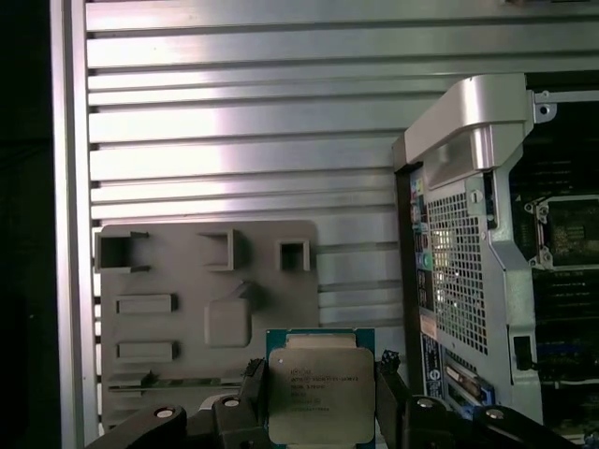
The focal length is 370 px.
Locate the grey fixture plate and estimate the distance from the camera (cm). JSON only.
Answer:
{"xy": [179, 271], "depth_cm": 37.4}

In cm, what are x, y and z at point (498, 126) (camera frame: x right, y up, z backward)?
(12.1, 6.2, -22.3)

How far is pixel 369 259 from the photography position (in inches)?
15.23

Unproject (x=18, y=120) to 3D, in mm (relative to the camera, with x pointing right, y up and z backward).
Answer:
(-931, 364, -1219)

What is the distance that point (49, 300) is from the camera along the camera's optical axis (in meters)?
1.195

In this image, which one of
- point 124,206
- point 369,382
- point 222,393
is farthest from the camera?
point 124,206

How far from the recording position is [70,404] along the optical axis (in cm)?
37.2

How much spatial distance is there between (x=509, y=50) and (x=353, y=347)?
405 mm

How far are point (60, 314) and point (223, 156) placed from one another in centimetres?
23.3

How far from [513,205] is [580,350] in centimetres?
15.3

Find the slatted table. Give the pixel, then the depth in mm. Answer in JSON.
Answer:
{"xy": [234, 111], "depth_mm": 389}

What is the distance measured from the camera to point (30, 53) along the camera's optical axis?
1.228 meters

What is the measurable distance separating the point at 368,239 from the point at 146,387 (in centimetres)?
26.1

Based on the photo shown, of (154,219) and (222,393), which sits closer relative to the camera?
(222,393)

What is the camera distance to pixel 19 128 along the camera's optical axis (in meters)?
1.218

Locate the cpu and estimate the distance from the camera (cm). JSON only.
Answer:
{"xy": [320, 389], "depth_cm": 14.8}

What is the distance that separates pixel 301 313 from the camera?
37.7 cm

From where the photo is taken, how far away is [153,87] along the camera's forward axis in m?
0.389

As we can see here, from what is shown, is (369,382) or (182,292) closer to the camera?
(369,382)

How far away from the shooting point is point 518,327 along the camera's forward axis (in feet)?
0.709
